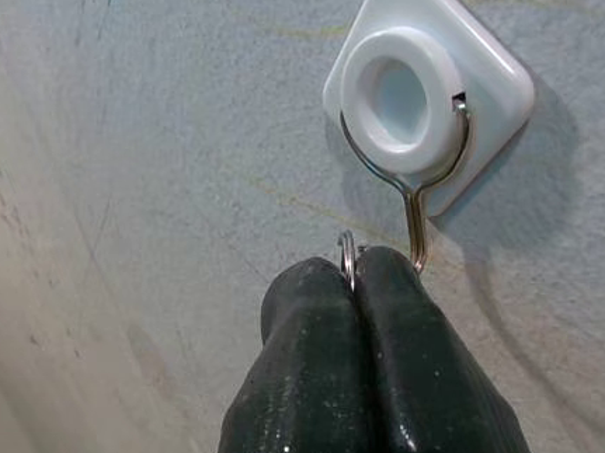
how far past the spot at pixel (212, 255) is the spot at pixel (105, 389), depth-wise
Measure in millimeters. Return JSON.
Answer:
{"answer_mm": 259}
how much behind the spot at pixel (367, 432) is the white hook at (430, 91)
Measure in millimeters. Return JSON.
Answer:
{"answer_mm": 55}
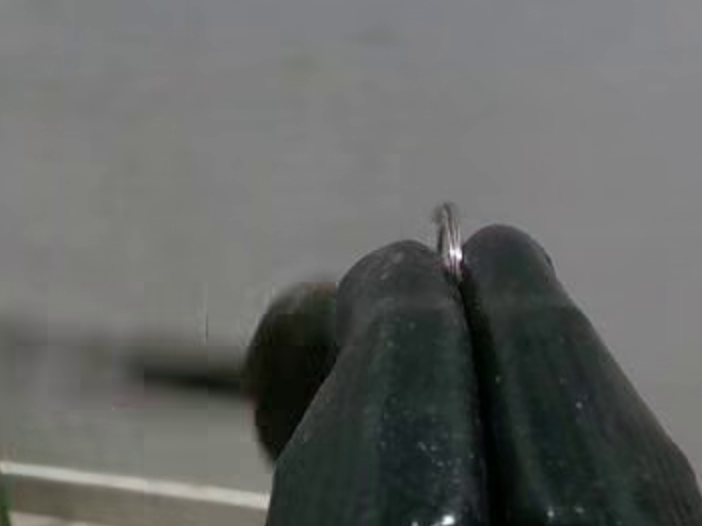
how far past the spot at pixel (481, 445) is the spot at pixel (173, 123), depth-wise
Measure in millimeters. Return JSON.
Answer:
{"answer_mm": 749}
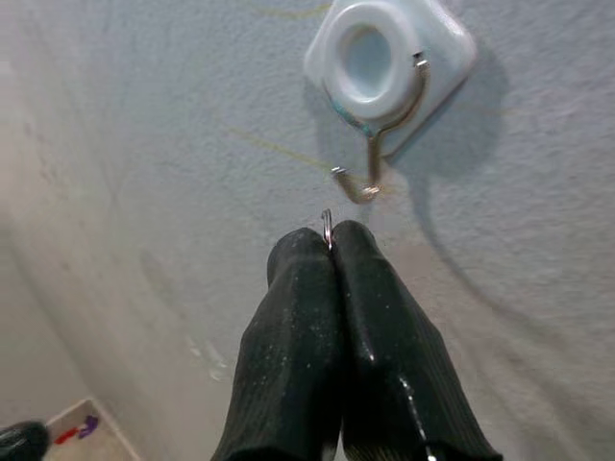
how far past the spot at pixel (443, 352) is the spot at pixel (156, 114), depth-wise
Measure in millimeters. Return JSON.
Answer:
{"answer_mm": 155}
